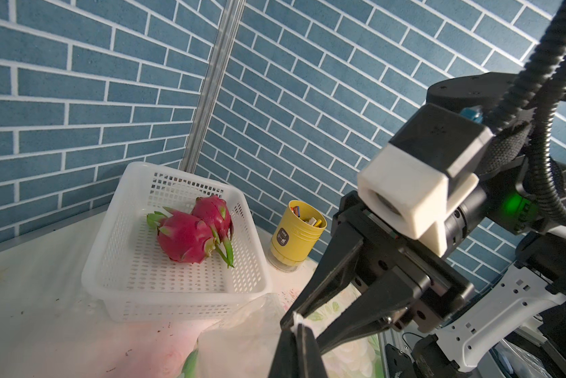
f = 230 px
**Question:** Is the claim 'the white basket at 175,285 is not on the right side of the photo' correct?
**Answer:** yes

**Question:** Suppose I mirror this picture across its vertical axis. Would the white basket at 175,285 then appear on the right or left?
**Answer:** right

